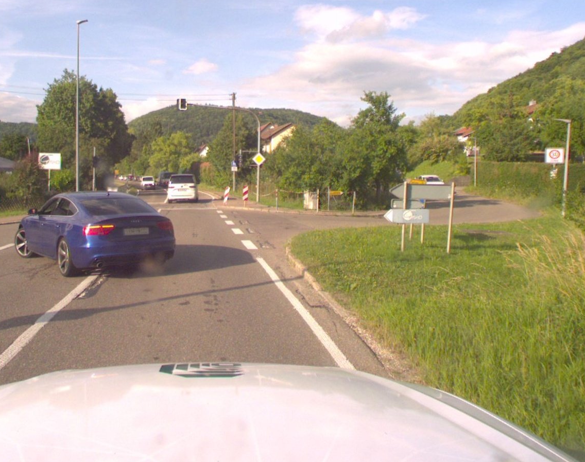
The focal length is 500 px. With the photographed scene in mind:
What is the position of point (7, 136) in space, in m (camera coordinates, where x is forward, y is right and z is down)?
(44.17, -28.03, -8.94)

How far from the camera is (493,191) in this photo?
1650 inches

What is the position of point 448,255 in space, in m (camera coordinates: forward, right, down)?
(11.64, 3.16, 0.45)

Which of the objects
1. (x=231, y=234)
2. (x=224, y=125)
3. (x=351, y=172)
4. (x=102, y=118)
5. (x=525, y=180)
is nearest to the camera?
(x=231, y=234)

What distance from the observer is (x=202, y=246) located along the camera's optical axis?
11.5 m

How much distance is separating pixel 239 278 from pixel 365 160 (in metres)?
20.3

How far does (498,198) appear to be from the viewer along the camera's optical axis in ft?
131

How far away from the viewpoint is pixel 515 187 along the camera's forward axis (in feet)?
131

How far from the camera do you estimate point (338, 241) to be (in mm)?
11838

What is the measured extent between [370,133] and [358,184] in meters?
3.84

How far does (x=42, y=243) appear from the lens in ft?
28.9

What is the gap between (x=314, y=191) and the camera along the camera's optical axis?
27.8m

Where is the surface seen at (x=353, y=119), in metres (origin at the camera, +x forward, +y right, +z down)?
(29.01, 3.22, -6.29)

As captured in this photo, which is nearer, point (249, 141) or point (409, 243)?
point (409, 243)

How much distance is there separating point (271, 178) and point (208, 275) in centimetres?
3463

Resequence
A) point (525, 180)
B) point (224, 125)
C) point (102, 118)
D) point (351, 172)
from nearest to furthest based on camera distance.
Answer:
point (351, 172)
point (525, 180)
point (224, 125)
point (102, 118)

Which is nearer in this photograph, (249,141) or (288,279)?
(288,279)

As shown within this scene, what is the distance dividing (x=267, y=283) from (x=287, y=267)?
1457 mm

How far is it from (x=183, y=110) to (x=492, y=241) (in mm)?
19604

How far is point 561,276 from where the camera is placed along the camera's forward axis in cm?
596

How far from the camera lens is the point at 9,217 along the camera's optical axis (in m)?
20.0

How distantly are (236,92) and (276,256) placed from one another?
42077mm

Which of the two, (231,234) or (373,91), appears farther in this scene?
(373,91)
